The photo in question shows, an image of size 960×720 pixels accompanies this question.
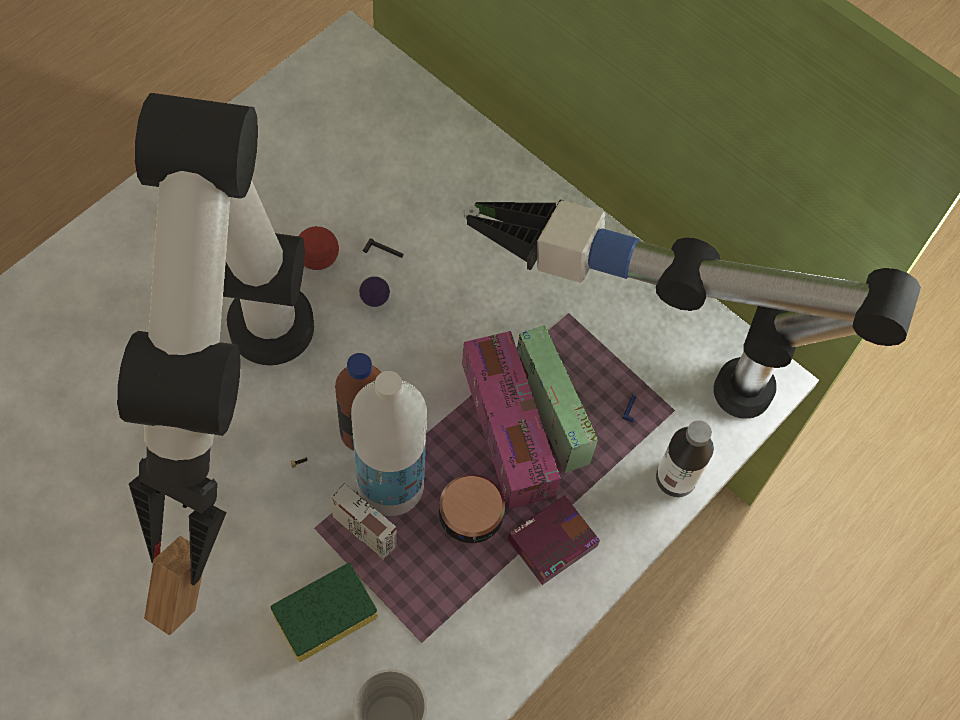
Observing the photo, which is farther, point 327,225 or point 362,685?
point 327,225

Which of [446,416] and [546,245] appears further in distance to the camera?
[446,416]

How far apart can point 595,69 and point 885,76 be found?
48.7 cm

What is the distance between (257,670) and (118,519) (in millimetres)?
272

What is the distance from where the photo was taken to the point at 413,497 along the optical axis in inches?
67.25

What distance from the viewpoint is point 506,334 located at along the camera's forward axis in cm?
178.7

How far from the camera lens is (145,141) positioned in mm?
1244

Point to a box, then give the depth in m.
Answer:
(556, 400), 1.726 m

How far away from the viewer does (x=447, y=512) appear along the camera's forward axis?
67.10 inches

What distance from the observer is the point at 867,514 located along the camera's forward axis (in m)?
2.42

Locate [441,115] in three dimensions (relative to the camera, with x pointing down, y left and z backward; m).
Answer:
(-0.373, 0.059, -2.029)

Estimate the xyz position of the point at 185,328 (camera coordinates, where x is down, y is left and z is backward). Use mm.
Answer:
(-30, 279, -1261)

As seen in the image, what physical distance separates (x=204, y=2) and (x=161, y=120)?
1746 millimetres

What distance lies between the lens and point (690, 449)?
1657 mm

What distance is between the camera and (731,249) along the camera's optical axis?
191.1cm

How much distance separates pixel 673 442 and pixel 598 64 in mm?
543

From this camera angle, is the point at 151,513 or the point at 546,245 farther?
the point at 546,245

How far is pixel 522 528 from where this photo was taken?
1.71m
